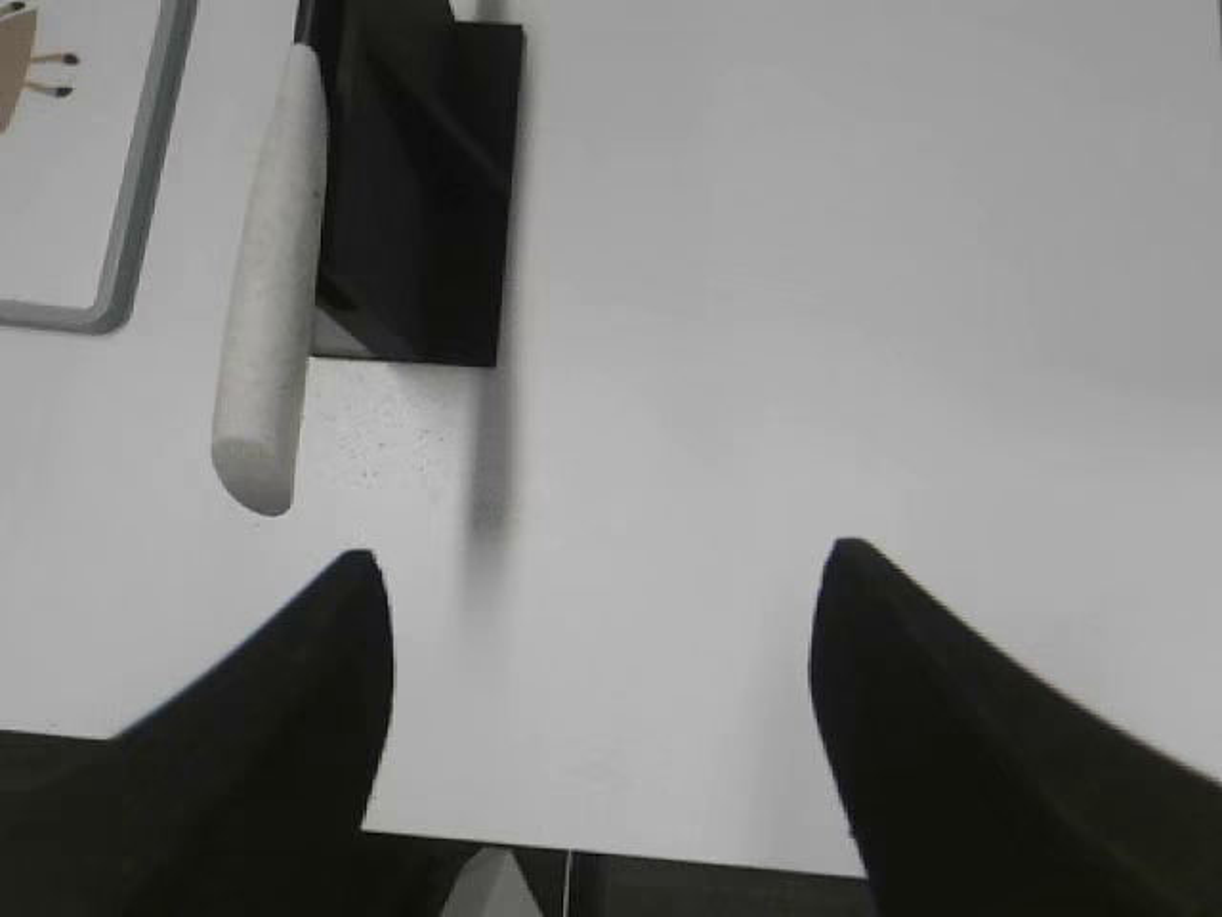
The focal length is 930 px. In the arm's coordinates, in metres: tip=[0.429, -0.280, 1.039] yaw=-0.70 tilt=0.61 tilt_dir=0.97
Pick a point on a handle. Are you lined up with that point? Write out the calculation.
Handle: pixel (268, 337)
Going straight down, the gripper lands at: (636, 601)
Error right in the image ≈ -0.093 m
Error up in the image ≈ 0.070 m
Image right, in the arm's axes = (cos(yaw), sin(yaw)) = (cos(-0.70), sin(-0.70)) = (0.765, -0.644)
Image up, in the arm's axes = (-sin(yaw), cos(yaw)) = (0.644, 0.765)
Move = error right × image right + error up × image up = -0.093 × (0.765, -0.644) + 0.070 × (0.644, 0.765) = (-0.026, 0.113) m
Goal = tip + move = (0.429, -0.280) + (-0.026, 0.113) = (0.403, -0.167) m
Length of the move = √((-0.026)² + 0.113²) = 0.116 m
Lined up (within 0.02 m)? 0.116 ≥ 0.02, so no
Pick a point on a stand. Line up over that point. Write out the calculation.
Stand: pixel (430, 211)
Going straight down, the gripper lands at: (636, 601)
Error right in the image ≈ -0.082 m
Error up in the image ≈ 0.156 m
Image right, in the arm's axes = (cos(yaw), sin(yaw)) = (cos(-0.70), sin(-0.70)) = (0.765, -0.644)
Image up, in the arm's axes = (-sin(yaw), cos(yaw)) = (0.644, 0.765)
Move = error right × image right + error up × image up = -0.082 × (0.765, -0.644) + 0.156 × (0.644, 0.765) = (0.038, 0.172) m
Goal = tip + move = (0.429, -0.280) + (0.038, 0.172) = (0.467, -0.108) m
Length of the move = √(0.038² + 0.172²) = 0.176 m
Lined up to begin with (within 0.02 m)? 0.176 ≥ 0.02, so no
